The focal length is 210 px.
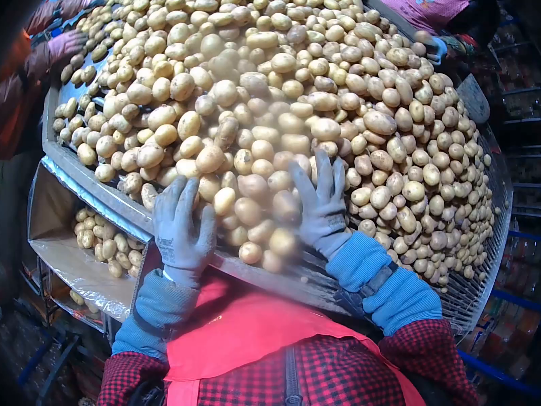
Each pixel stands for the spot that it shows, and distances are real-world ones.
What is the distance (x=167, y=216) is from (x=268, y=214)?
16.8cm

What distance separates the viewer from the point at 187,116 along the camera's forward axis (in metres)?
0.317

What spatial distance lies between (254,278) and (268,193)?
150mm

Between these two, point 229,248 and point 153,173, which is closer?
point 153,173

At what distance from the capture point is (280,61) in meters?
0.336

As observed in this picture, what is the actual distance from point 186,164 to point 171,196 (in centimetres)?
6.7

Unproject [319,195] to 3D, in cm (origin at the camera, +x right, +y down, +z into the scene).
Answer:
(7.9, -1.2, 33.0)

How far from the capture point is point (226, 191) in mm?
337

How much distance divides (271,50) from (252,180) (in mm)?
292

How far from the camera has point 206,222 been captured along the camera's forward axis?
0.992 ft

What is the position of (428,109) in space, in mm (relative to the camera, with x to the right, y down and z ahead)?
(343, -212, 325)

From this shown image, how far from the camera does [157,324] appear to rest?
0.250 metres

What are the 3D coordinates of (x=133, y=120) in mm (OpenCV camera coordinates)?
(-266, -161, 316)

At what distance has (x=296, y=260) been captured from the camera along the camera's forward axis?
42.4 centimetres

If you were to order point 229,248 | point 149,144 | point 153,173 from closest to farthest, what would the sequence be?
1. point 149,144
2. point 153,173
3. point 229,248

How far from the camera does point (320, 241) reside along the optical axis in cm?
34.5

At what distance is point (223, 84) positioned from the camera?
328 mm

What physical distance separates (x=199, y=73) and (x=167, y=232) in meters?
0.293

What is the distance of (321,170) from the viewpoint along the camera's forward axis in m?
0.318

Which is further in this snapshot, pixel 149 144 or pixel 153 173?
pixel 153 173

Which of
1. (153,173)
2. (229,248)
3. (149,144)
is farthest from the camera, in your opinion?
(229,248)

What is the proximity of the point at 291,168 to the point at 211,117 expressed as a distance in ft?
0.649
